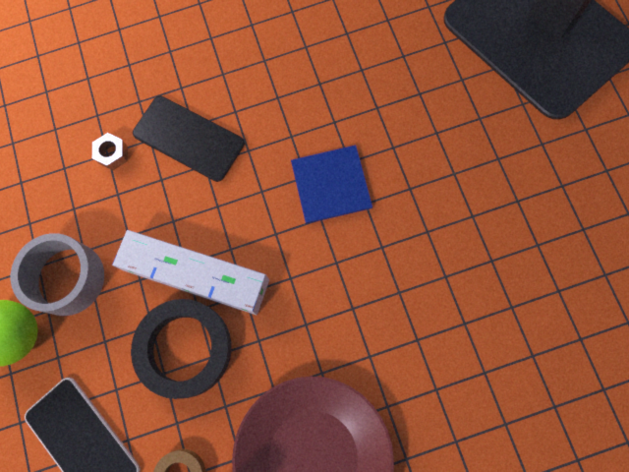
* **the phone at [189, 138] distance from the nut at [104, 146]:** 11.2 centimetres
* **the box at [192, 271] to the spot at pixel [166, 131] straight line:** 20.4 centimetres
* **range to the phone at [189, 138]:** 73.8 centimetres
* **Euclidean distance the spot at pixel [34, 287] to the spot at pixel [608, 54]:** 79.3 centimetres
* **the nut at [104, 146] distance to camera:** 73.8 centimetres
